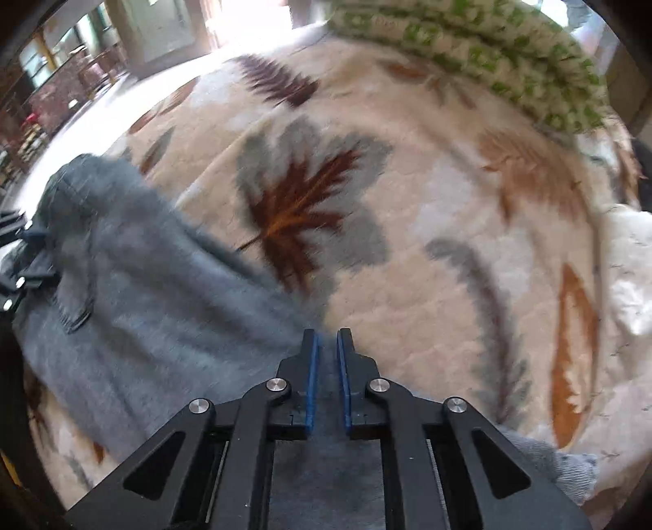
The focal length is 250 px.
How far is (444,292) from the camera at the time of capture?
0.14 meters

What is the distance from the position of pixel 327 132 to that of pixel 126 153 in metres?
0.23

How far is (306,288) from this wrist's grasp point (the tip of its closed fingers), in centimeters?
3.4

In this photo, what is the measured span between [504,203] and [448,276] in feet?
0.31

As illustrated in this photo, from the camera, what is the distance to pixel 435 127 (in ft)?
0.61

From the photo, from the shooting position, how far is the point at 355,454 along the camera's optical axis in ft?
0.34

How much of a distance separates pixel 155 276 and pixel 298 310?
0.09 meters

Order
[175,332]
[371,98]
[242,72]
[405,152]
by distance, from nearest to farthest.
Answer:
[175,332], [405,152], [371,98], [242,72]

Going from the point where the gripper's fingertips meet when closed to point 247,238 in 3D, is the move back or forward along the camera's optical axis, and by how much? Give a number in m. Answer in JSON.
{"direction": "forward", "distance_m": 0.027}

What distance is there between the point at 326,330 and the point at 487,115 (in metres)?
0.29

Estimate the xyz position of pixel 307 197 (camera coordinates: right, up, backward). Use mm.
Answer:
(-11, 51, -165)

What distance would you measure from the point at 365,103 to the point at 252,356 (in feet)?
0.76

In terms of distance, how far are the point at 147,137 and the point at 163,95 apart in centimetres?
12.2

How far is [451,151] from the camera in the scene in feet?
0.58

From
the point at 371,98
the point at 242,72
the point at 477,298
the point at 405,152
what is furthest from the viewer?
the point at 242,72

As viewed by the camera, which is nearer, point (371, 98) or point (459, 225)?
point (459, 225)

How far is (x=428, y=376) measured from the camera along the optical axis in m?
0.13

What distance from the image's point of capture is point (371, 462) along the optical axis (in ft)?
0.33

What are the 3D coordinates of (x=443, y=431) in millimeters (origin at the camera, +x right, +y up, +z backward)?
(38, -51, -61)

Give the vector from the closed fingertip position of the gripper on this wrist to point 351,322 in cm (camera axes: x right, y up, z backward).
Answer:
(1.4, 0.8, -0.9)

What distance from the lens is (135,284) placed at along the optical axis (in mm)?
122

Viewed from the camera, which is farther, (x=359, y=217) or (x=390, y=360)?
(x=359, y=217)

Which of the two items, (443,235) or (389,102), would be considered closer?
(443,235)

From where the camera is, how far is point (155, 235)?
129mm

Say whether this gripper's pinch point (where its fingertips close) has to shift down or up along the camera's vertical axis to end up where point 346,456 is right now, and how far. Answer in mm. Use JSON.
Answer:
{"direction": "down", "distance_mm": 58}

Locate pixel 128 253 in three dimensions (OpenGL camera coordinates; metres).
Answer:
(-0.124, 0.012, -0.123)

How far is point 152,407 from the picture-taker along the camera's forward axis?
0.334 ft
